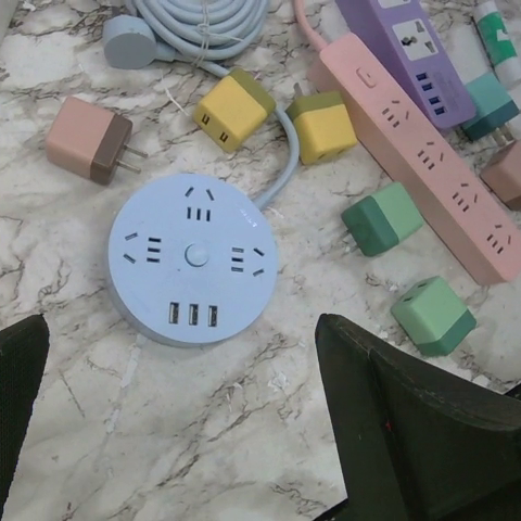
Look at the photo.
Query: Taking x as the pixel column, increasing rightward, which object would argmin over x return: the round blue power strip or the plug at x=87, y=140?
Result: the plug
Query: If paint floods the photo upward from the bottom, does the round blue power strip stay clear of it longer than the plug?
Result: no
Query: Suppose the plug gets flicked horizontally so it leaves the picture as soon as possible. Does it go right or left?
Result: left
